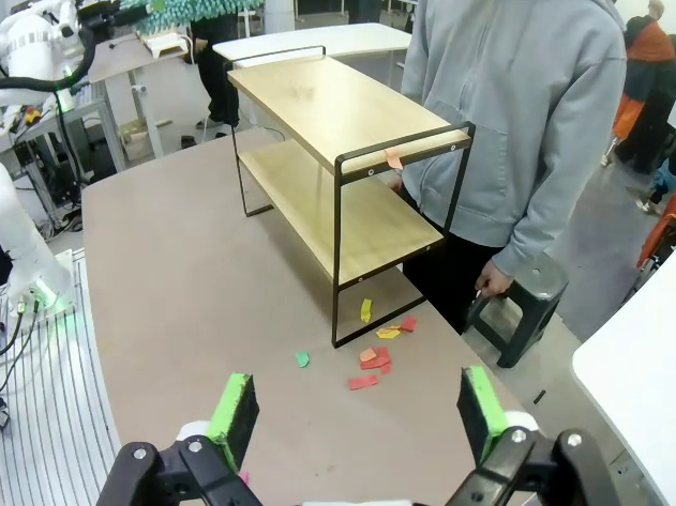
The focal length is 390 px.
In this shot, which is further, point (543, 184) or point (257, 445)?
point (543, 184)

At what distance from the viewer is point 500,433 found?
0.092 meters

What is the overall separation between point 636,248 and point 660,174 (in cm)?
83.4

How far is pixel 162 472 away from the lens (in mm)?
83

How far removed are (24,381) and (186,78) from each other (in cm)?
384.4

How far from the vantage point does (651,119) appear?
254.1 cm

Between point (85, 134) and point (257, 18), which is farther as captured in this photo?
point (257, 18)

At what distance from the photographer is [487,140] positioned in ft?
2.253

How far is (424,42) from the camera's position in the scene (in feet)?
2.503

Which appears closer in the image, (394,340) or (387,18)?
(394,340)

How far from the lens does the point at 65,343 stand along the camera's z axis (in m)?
0.759

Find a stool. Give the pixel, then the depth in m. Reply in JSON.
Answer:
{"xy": [524, 307], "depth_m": 1.310}

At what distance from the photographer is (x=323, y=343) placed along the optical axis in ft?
2.110

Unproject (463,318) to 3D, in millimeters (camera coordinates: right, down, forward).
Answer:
(369, 191, 1085)

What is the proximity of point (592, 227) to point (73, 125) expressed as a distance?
3617 millimetres

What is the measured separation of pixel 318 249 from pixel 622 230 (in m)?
2.669

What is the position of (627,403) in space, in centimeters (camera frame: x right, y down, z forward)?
(54.8, 28.1, 54.3)

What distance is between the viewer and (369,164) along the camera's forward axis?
16.77 inches
